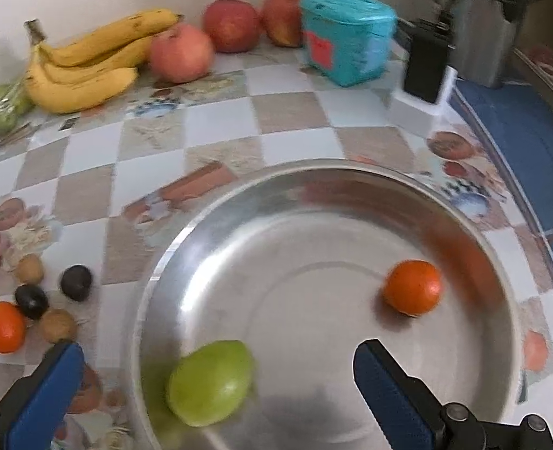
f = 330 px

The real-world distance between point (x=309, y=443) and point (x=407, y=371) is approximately 7 centimetres.
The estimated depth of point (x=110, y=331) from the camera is 19 centimetres.
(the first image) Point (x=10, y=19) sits 31 centimetres from the camera.
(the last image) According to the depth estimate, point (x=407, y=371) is 18 centimetres from the camera.
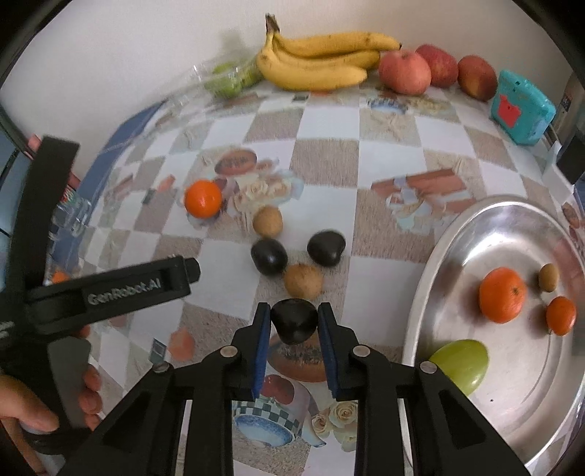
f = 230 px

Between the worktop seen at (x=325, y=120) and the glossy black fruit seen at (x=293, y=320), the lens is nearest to the glossy black fruit.
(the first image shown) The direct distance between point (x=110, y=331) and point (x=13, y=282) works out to 12 centimetres.
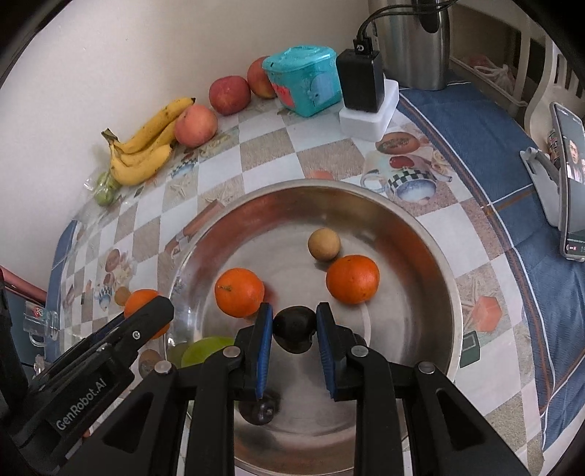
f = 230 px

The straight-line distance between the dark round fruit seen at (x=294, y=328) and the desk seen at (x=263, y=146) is 23 centimetres.
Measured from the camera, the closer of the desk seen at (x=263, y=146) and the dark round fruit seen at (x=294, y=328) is the dark round fruit.
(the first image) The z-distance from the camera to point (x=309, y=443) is 16 centimetres.
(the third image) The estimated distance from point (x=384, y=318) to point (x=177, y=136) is 37 centimetres.
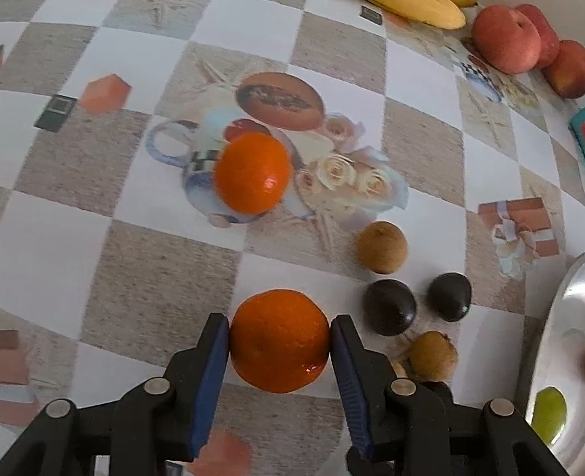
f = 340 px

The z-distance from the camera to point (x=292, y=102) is 19 centimetres.
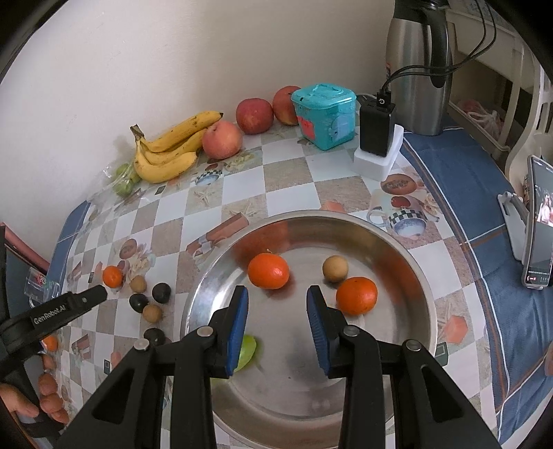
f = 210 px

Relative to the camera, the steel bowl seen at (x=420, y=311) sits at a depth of 14 centimetres.
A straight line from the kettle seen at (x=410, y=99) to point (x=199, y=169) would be 41 centimetres long.
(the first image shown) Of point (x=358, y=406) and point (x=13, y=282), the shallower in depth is point (x=358, y=406).
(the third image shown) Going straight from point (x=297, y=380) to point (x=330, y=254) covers 10 centimetres.
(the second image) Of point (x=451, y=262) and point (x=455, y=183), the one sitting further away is point (x=455, y=183).
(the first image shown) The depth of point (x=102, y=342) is 19 centimetres.
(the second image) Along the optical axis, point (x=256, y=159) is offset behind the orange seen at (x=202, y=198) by 4 centimetres.
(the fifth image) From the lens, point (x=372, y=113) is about 19 centimetres away.
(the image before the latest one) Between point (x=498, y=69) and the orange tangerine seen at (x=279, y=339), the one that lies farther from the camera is point (x=498, y=69).
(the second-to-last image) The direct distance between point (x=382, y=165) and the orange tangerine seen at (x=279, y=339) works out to 13 centimetres.
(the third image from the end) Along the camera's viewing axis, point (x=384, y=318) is 15 centimetres out.
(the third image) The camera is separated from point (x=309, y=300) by 17 centimetres.
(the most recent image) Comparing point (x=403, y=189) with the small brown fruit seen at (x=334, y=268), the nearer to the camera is the small brown fruit seen at (x=334, y=268).
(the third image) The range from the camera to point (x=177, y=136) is 29 centimetres.
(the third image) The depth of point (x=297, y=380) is 15 centimetres.
